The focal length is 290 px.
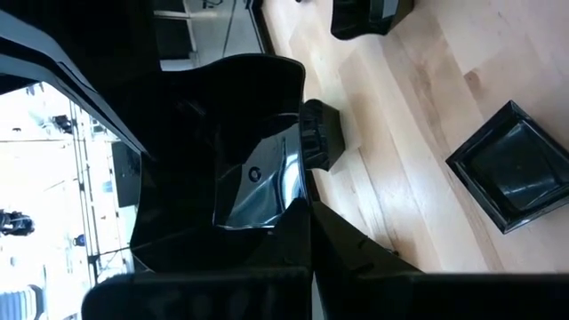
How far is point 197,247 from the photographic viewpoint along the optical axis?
0.138 metres

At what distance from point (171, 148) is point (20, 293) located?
526.6 centimetres

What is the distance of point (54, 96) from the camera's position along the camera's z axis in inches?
165.47

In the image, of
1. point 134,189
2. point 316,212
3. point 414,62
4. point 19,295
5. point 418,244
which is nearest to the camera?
point 316,212

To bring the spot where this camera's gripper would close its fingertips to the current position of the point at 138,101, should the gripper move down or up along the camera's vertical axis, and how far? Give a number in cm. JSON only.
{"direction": "up", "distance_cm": 4.5}

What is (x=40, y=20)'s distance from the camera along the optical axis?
94mm

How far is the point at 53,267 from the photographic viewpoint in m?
3.950

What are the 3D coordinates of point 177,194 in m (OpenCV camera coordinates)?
(-0.054, 0.016, 0.142)

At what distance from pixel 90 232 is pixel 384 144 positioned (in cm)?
503.2

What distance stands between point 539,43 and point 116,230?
16.747 ft

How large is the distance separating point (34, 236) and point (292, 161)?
17.079 feet

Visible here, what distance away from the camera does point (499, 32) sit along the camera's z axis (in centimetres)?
18.5

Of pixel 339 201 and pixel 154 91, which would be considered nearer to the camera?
pixel 154 91

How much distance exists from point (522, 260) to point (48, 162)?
209.79 inches

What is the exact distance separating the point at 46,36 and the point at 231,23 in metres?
3.693

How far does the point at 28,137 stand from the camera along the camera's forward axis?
4041 mm

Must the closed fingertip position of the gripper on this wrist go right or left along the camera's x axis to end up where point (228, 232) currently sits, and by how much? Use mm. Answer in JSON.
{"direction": "left", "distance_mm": 39}

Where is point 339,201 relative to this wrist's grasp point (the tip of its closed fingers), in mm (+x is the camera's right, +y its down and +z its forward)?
(62, 34, 289)

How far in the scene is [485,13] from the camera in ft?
0.623

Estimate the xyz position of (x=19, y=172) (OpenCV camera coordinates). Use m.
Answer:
(-3.707, 0.131, 3.941)

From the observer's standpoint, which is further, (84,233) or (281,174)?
(84,233)

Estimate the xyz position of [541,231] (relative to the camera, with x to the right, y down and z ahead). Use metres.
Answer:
(0.163, 0.044, 0.182)

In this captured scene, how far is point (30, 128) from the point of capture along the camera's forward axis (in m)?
4.070

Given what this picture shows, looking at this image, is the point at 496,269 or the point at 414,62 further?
the point at 414,62

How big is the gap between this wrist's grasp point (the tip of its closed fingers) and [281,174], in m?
0.034

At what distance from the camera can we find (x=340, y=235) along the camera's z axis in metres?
0.077

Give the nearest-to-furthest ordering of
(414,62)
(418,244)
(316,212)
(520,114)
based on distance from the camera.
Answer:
(316,212) < (520,114) < (414,62) < (418,244)
